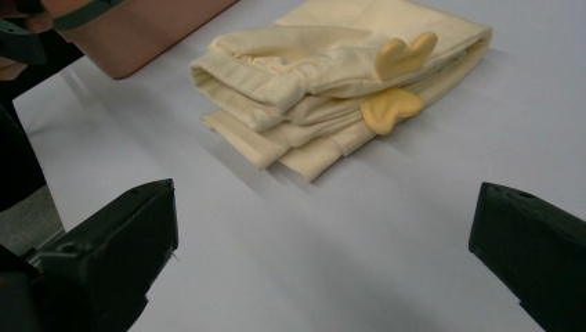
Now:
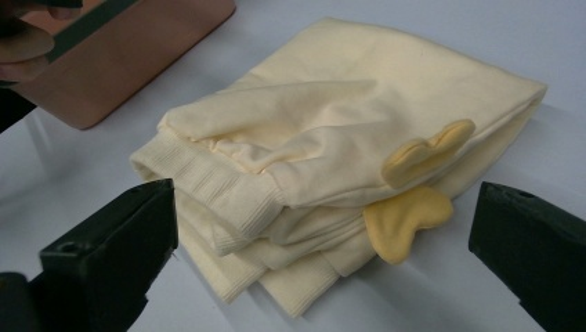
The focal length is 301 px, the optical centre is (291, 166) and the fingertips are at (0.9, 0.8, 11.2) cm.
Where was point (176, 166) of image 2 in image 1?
[225, 70]
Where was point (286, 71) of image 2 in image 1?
[303, 22]
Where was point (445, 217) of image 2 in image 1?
[417, 109]
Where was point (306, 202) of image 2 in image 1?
[323, 84]
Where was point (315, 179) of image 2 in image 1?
[330, 69]
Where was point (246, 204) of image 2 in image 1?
[280, 87]
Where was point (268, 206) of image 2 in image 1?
[296, 88]
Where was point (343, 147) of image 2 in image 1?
[348, 55]
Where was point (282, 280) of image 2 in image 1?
[298, 157]
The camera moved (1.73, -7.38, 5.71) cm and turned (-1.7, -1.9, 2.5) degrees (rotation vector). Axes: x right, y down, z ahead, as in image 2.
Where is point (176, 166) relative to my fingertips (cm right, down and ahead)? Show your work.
Match in image 1: (225, 70)
Lens distortion: small
Without the rotation = (225, 70) rotated by (1.7, 1.9, -2.5) degrees = (230, 64)
Disparity in y = 64 − 166 = -102 px
Pixels from centre = 64 − 166 = -102 px
Depth = (focal length × move down − pixels from centre × move ahead) ÷ disparity = (301 × (-7.38) − (-102) × 5.71) ÷ (-102) = (-2221.38 − (-582.42)) ÷ (-102) = -1638.96 ÷ (-102) = 16.1 cm
Right of the camera = (x − centre x) × depth ÷ focal length = (176 − 291) × 16.1 ÷ 301 = -6.2 cm
Down from the camera = (y − centre y) × depth ÷ focal length = (166 − 166) × 16.1 ÷ 301 = 0.0 cm
From the fingertips = (right, down, depth) − fingertips = (-6.2, 0.0, 16.1) − (0.9, 0.8, 11.2) = (-7.1, -0.8, 4.9) cm
Between the fingers? no
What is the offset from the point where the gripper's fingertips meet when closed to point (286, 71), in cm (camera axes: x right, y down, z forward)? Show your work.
Match in image 1: (303, 22)
Lens distortion: small
Without the rotation = (303, 22) rotated by (1.7, 1.9, -2.5) degrees = (307, 10)
Disparity in y = 10 − 71 = -61 px
Pixels from centre = 10 − 166 = -156 px
Depth = (focal length × move down − pixels from centre × move ahead) ÷ disparity = (301 × (-7.38) − (-156) × 5.71) ÷ (-61) = (-2221.38 − (-890.76)) ÷ (-61) = -1330.62 ÷ (-61) = 21.8 cm
Right of the camera = (x − centre x) × depth ÷ focal length = (286 − 291) × 21.8 ÷ 301 = -0.4 cm
Down from the camera = (y − centre y) × depth ÷ focal length = (71 − 166) × 21.8 ÷ 301 = -6.9 cm
From the fingertips = (right, down, depth) − fingertips = (-0.4, -6.9, 21.8) − (0.9, 0.8, 11.2) = (-1.3, -7.7, 10.6) cm
Between the fingers? no
